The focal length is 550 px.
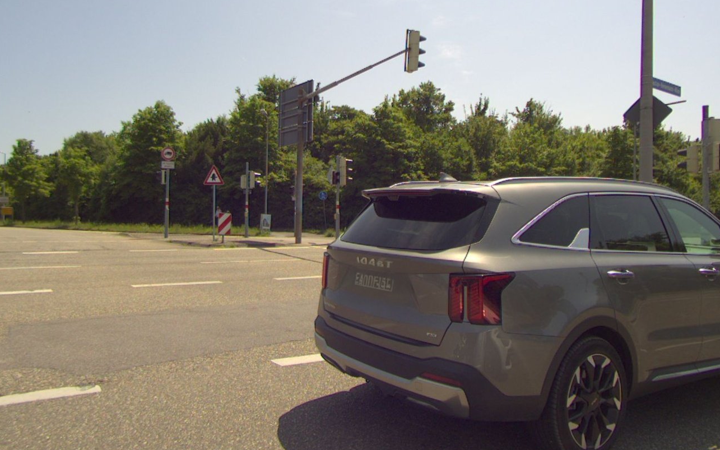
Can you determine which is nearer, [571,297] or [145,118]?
[571,297]

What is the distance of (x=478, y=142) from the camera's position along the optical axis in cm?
4452

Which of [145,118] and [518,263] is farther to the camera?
[145,118]

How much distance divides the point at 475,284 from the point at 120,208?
173 feet

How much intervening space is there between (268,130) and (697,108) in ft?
105

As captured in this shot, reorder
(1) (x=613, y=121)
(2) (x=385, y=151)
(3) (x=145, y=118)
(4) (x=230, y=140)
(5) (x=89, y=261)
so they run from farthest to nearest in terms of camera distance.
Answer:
(1) (x=613, y=121)
(3) (x=145, y=118)
(4) (x=230, y=140)
(2) (x=385, y=151)
(5) (x=89, y=261)

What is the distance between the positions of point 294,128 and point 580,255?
19.3m

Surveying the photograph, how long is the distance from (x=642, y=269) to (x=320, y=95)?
45.7 meters

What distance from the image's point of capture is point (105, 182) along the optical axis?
154 feet

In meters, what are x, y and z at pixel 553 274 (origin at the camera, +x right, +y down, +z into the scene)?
(1.09, 0.27, 3.29)

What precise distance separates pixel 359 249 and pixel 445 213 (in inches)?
22.6

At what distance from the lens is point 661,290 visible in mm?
4012

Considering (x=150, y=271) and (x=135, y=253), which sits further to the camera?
(x=135, y=253)

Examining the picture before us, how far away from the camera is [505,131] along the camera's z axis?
48501mm

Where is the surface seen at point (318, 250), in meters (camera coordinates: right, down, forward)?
(-0.24, 0.14, 3.10)

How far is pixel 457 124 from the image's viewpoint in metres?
49.5

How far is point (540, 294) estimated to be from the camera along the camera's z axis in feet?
10.3

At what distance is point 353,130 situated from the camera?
3844 cm

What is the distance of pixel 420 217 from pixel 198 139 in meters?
43.6

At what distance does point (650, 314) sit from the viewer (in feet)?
13.0

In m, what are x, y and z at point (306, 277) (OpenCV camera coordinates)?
(-0.29, 0.27, 3.02)

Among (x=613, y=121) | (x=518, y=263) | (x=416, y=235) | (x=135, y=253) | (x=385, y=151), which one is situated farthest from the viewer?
(x=613, y=121)

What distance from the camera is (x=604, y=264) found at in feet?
12.0
